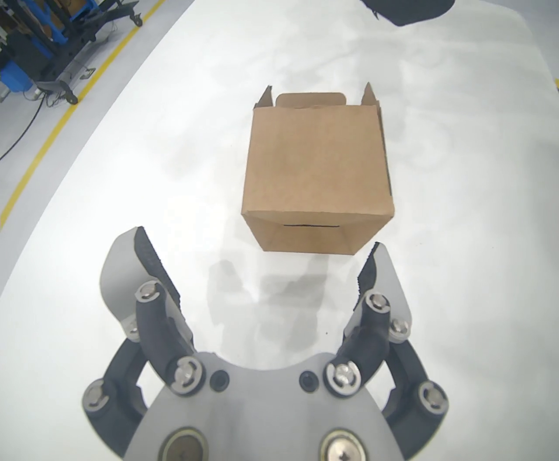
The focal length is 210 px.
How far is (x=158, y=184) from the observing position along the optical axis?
23.2 cm

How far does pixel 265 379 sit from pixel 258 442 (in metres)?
0.014

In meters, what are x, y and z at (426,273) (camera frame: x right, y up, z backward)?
(0.131, -0.033, -0.168)

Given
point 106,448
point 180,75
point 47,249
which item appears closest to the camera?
point 106,448

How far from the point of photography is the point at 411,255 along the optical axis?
0.571ft

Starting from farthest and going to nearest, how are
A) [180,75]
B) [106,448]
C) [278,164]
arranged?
[180,75]
[106,448]
[278,164]

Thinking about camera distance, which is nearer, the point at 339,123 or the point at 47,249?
the point at 339,123

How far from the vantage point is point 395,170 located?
0.666 ft

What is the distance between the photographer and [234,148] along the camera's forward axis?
0.772ft

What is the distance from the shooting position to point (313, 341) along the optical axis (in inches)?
6.28

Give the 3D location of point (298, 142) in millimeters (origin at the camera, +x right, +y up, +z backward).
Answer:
(19, 57, -129)

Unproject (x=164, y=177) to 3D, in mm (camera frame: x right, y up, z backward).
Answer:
(-116, 65, -234)

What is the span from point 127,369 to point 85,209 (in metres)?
0.239

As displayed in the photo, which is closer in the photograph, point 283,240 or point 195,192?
point 283,240

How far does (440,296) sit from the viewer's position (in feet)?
0.527

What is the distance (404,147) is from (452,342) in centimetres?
18.2

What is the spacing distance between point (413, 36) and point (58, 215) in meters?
0.525

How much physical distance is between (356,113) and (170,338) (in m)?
0.158

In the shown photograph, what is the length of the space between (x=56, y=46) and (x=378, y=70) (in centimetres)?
254.7

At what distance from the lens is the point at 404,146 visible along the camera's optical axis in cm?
21.1

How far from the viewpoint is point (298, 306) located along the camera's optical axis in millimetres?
170

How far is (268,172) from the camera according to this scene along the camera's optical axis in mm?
124

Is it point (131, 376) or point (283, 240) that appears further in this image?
point (283, 240)
